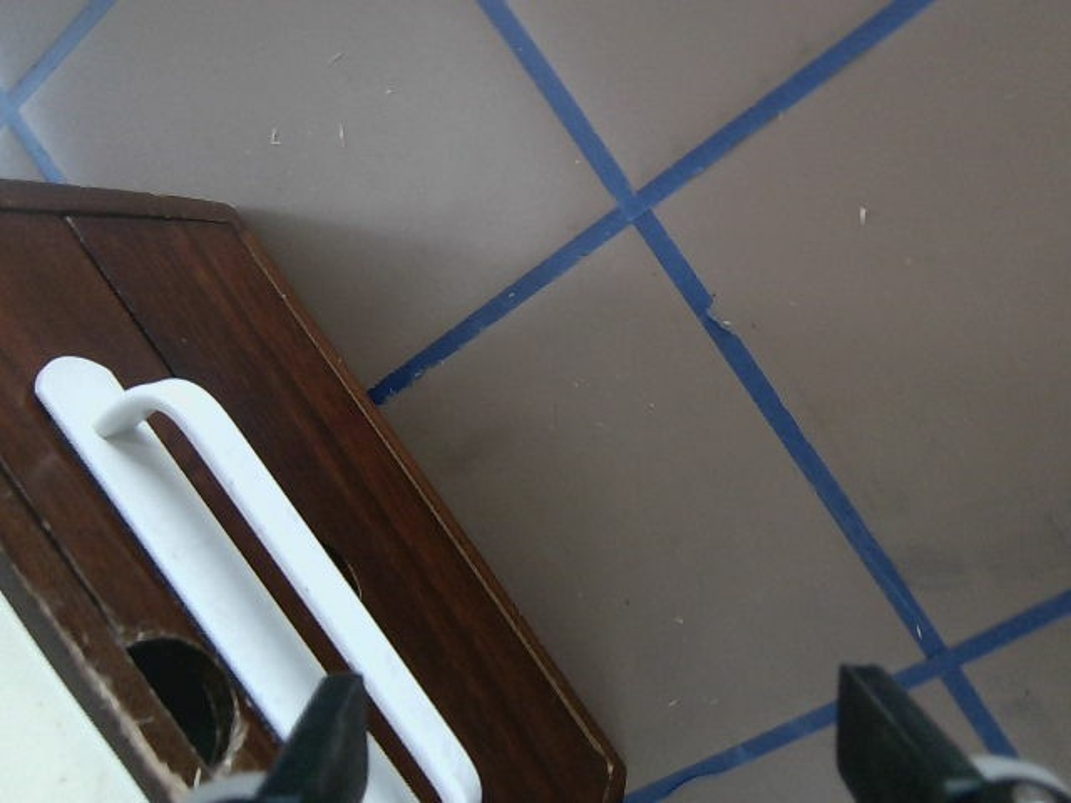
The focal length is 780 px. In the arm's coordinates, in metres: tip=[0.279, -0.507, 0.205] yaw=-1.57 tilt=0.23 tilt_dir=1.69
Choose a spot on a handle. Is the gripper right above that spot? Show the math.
Handle: pixel (102, 417)
Going straight down, the gripper lands at: (668, 471)
Gap right in the image ≈ -0.149 m
Gap up in the image ≈ 0.048 m
Image right, in the arm's axes = (cos(yaw), sin(yaw)) = (cos(-1.57), sin(-1.57)) = (0.001, -1.000)
Image up, in the arm's axes = (-sin(yaw), cos(yaw)) = (1.000, 0.001)
Move = gap right · image right + gap up · image up = -0.149 · (0.001, -1.000) + 0.048 · (1.000, 0.001) = (0.048, 0.149) m
Goal = tip + move = (0.279, -0.507) + (0.048, 0.149) = (0.327, -0.358) m
Length of the move = √(0.048² + 0.149²) = 0.157 m
Lined up (within 0.02 m)? 0.157 ≥ 0.02, so no
